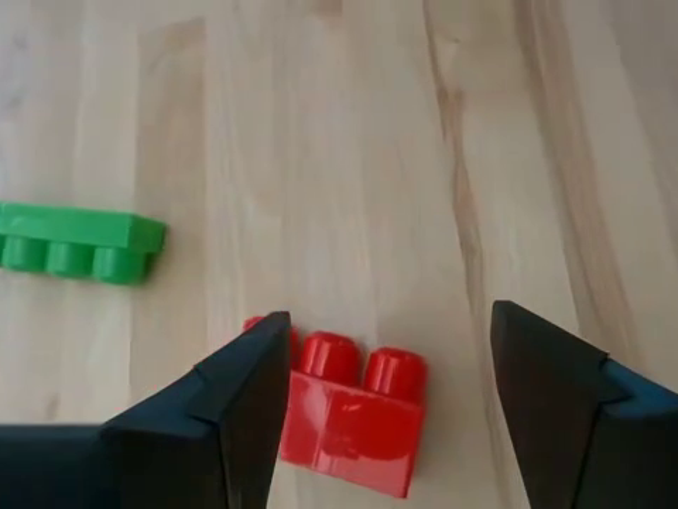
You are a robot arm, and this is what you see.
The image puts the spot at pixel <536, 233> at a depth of 0.21 m.
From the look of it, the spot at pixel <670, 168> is 0.20 m from the camera.
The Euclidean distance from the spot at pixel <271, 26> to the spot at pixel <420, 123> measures 0.11 m.
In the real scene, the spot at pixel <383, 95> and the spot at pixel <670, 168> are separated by 0.14 m, point to point.
